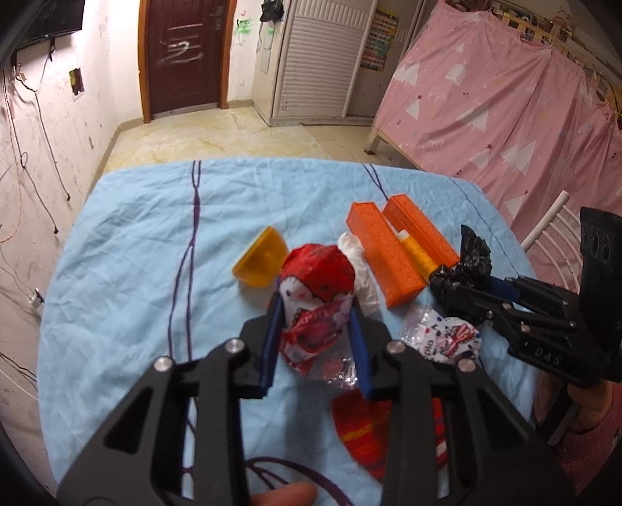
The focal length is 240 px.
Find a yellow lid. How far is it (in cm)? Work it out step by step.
Pixel: (261, 259)
Edges: (243, 285), (283, 237)
Span in the image = sqrt((283 - 243)**2 + (285 - 237)**2) = 62 px
True span ~ 4.0 cm
Distance = focal length * true span / span in the image = 240 * 4.0 / 62 = 15.5 cm
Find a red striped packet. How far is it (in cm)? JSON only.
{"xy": [373, 432], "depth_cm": 9.8}
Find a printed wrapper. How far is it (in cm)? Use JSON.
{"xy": [443, 339], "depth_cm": 13.0}
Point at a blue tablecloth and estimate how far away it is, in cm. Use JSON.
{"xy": [136, 273], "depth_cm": 14.1}
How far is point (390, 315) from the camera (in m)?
0.17
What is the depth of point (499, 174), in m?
1.02
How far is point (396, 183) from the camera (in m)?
0.28
